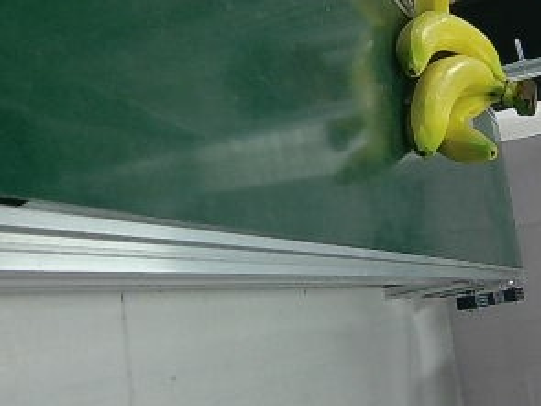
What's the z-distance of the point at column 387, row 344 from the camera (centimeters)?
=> 130.6
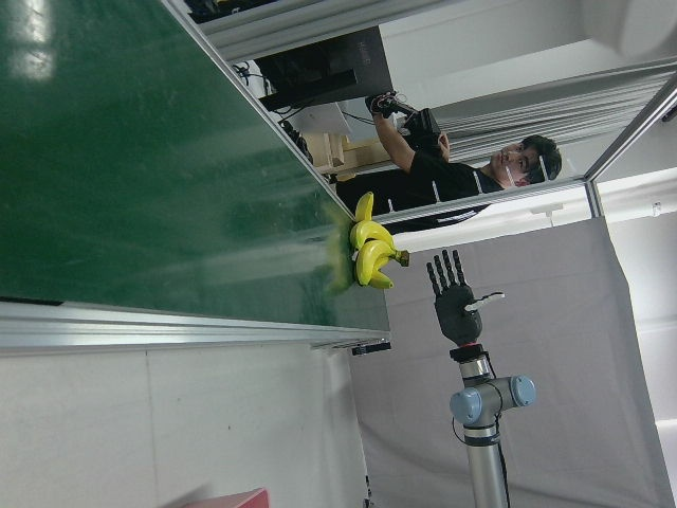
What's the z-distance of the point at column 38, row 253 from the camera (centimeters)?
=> 21.7
